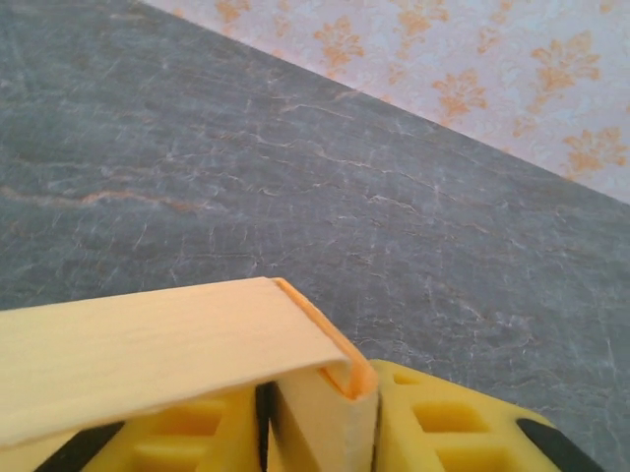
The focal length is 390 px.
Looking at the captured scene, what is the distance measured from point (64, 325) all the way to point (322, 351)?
49mm

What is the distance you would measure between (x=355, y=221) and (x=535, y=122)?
0.230m

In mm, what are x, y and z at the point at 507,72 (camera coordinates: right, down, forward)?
(182, -155, 368)

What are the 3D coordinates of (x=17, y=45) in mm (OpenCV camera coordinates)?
(-293, -182, 371)

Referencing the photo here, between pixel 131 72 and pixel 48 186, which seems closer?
pixel 48 186

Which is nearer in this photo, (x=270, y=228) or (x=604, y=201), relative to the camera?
(x=270, y=228)

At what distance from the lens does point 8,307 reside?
0.709 feet

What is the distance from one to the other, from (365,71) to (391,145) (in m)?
0.105

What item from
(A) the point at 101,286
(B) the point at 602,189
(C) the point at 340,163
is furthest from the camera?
(B) the point at 602,189

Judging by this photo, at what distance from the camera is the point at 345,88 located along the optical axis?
434 mm

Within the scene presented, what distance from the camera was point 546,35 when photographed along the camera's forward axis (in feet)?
1.103

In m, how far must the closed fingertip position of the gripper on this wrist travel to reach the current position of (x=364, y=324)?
0.163

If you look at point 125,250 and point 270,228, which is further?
point 270,228

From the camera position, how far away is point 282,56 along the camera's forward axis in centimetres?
45.2

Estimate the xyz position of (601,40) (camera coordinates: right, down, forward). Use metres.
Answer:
(0.239, -0.163, 0.323)

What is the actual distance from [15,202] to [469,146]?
1.320 ft

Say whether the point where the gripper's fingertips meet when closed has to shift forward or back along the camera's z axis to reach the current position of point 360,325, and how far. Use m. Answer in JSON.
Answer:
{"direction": "forward", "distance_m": 0.157}

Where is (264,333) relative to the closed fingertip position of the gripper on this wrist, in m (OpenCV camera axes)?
(-0.011, -0.015, -0.017)

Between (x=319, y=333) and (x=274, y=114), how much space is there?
332mm

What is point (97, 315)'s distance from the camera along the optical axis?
77 mm

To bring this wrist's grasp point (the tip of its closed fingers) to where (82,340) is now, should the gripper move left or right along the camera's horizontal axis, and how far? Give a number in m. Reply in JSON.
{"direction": "left", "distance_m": 0.043}

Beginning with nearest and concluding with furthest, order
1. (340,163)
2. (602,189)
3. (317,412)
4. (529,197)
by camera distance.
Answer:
(317,412) < (340,163) < (529,197) < (602,189)

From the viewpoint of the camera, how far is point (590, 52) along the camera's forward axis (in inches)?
13.03

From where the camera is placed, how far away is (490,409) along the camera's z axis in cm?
6.6

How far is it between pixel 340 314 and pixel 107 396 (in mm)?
204

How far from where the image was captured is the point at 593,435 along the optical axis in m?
0.234

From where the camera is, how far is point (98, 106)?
33.7 cm
